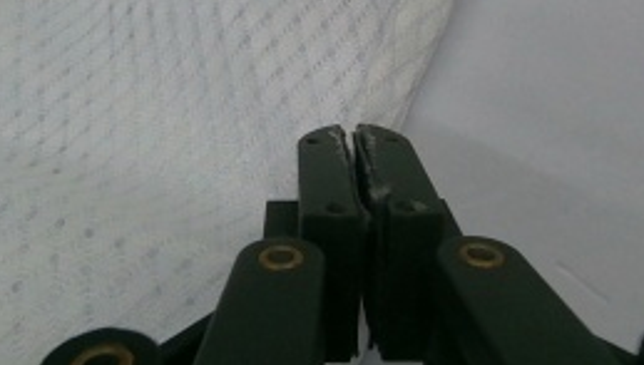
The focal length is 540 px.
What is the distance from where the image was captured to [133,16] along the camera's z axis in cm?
15.2

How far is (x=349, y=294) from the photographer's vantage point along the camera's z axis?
0.08 m

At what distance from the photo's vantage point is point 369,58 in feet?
0.40

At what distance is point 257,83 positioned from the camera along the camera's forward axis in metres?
0.13

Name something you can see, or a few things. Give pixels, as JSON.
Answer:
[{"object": "mesh", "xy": [75, 68]}]

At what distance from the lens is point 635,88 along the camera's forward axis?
0.381ft

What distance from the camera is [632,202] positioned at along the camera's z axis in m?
0.11

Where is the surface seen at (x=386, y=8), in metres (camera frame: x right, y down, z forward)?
(0.016, -0.042, 0.130)

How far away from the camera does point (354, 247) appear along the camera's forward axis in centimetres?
7.8

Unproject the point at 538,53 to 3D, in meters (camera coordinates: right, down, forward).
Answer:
(0.050, -0.030, 0.123)

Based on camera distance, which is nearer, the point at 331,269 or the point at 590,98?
the point at 331,269

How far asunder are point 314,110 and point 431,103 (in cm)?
2.7

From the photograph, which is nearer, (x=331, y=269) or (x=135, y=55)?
(x=331, y=269)

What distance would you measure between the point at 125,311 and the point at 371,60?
0.242ft

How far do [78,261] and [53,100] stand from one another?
2.08 inches

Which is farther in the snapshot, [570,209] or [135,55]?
[135,55]

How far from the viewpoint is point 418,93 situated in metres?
0.12
